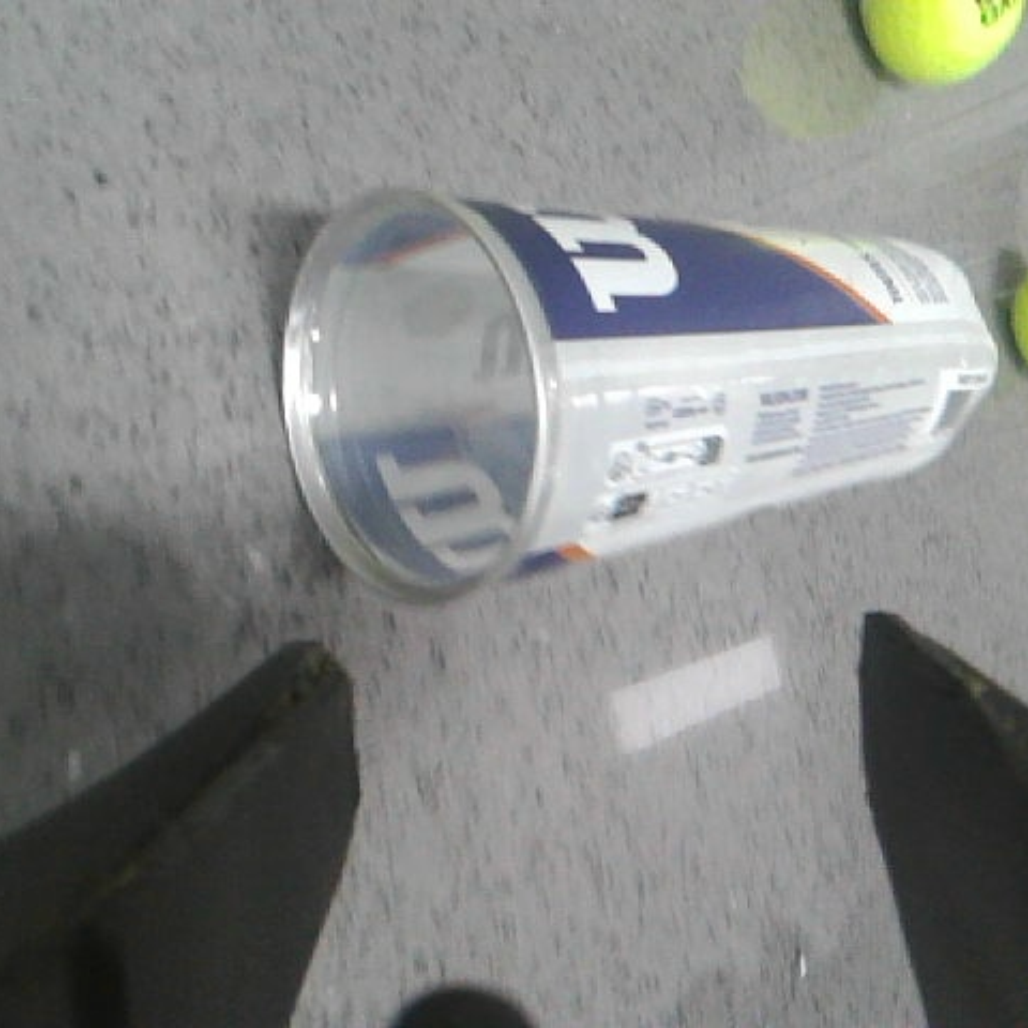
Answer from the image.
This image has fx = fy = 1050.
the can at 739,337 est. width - 3 inches.
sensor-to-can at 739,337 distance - 8 inches.
